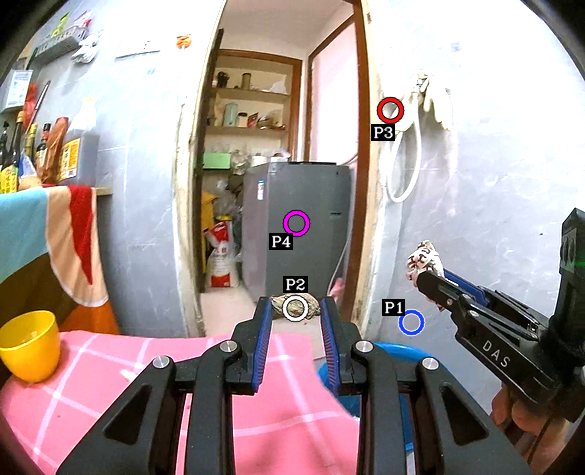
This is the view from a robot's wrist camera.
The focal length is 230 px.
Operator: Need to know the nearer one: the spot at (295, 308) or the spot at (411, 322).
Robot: The spot at (295, 308)
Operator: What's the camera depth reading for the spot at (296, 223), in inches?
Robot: 44.6 inches
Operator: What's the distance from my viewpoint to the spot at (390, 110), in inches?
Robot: 29.2 inches
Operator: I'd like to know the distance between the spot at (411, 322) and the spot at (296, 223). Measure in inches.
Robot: 28.5 inches
